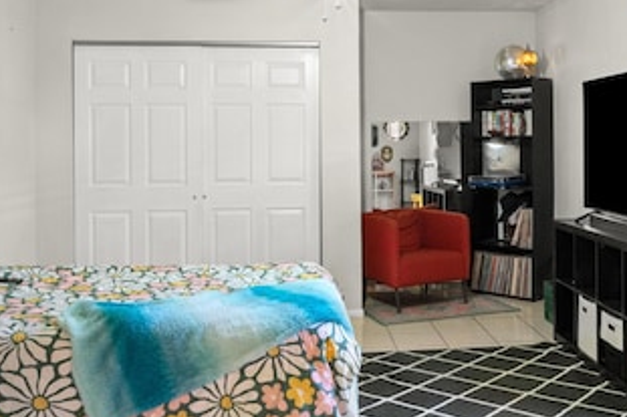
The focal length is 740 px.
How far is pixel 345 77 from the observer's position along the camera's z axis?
5.48m

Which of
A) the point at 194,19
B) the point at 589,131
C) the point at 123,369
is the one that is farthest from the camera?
the point at 194,19

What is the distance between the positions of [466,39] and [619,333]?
331cm

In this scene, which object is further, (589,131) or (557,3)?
(557,3)

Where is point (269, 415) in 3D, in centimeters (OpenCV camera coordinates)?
(-15, 71, 262)

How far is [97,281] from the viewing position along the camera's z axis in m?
3.74

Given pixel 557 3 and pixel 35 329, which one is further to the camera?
pixel 557 3

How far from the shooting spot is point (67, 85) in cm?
546

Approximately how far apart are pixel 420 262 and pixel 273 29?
2.07 metres

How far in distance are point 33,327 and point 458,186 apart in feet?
13.5

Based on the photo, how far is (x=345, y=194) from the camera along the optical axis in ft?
18.3

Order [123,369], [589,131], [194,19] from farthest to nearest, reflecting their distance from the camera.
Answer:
[194,19] → [589,131] → [123,369]

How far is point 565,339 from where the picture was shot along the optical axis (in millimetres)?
4564

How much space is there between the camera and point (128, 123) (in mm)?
5531

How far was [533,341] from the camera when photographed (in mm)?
4746

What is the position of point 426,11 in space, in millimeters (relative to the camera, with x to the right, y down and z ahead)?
(978, -1707, 6220)

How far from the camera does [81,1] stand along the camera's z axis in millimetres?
5391

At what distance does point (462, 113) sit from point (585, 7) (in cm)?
153

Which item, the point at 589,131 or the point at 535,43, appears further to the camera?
the point at 535,43

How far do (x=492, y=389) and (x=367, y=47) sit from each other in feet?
11.1

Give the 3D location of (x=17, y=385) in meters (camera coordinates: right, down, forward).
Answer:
(-0.99, 0.59, 2.62)

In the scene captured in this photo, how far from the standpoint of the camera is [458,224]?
18.8ft

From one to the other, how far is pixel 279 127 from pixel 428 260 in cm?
151
